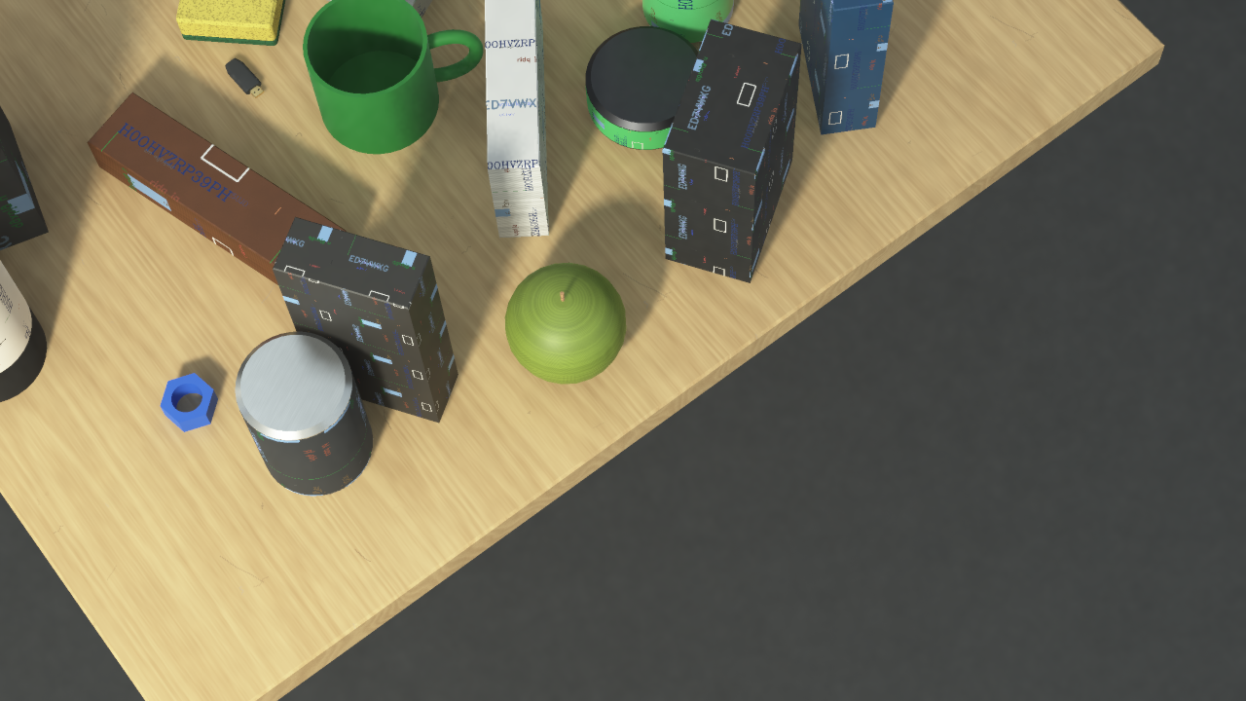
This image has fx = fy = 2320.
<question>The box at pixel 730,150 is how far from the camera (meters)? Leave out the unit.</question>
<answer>1.45</answer>
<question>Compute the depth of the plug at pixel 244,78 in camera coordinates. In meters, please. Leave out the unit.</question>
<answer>1.66</answer>
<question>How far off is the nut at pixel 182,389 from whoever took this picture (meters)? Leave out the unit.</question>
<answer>1.56</answer>
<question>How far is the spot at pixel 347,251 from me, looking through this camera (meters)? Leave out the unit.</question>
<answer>1.40</answer>
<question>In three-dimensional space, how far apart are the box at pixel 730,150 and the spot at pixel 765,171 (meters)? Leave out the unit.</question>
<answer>0.05</answer>
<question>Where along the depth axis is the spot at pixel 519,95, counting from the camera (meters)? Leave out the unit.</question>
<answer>1.54</answer>
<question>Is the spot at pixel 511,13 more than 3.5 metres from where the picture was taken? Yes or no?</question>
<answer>no</answer>
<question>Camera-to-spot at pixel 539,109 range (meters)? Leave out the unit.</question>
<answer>1.56</answer>
